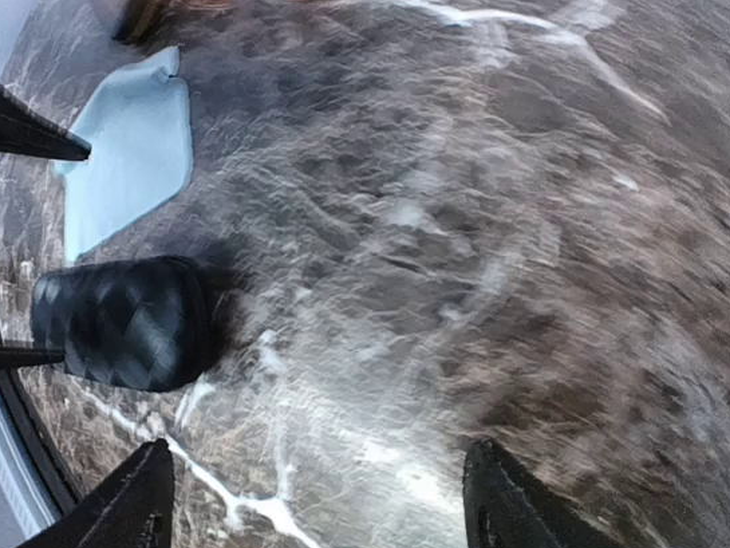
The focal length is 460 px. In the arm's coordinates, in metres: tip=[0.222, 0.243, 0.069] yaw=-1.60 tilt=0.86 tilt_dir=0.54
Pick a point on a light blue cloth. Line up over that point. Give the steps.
Light blue cloth: at (134, 119)
Going straight down, the gripper lands at: (417, 425)
Gap right in the image ≈ -0.178 m
Gap up in the image ≈ 0.167 m
Image right, in the arm's axes = (cos(yaw), sin(yaw)) = (cos(-1.60), sin(-1.60)) = (-0.029, -1.000)
Image up, in the arm's axes = (-sin(yaw), cos(yaw)) = (1.000, -0.029)
Move = gap right × image right + gap up × image up = -0.178 × (-0.029, -1.000) + 0.167 × (1.000, -0.029) = (0.172, 0.173) m
Target = tip + move = (0.222, 0.243) + (0.172, 0.173) = (0.394, 0.416) m
Length of the move = √(0.172² + 0.173²) = 0.244 m
Lined up before the move (within 0.02 m)? 0.244 ≥ 0.02, so no
